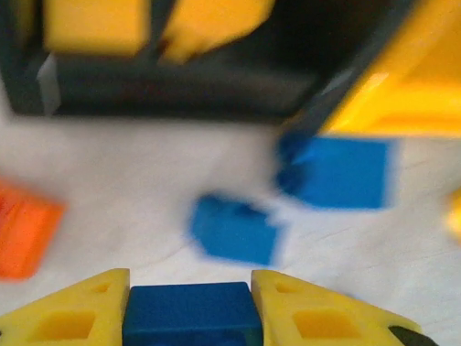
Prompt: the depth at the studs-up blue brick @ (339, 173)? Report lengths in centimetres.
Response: ~15cm

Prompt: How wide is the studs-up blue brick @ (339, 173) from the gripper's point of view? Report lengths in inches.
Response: ~1in

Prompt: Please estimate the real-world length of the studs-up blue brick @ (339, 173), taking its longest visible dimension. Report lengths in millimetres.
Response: ~46mm

